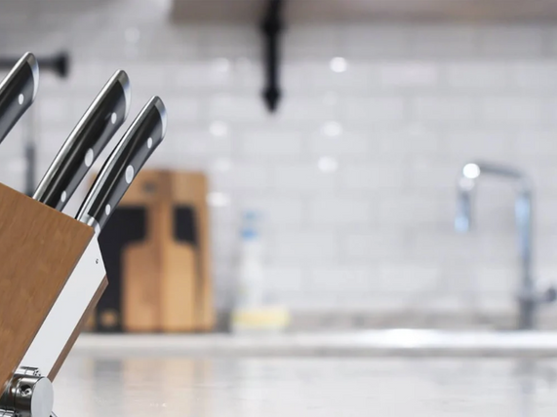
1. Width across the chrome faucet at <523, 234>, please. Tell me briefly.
Probably around 0.17 meters.
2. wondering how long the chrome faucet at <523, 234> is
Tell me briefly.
About 0.41 meters, I think.
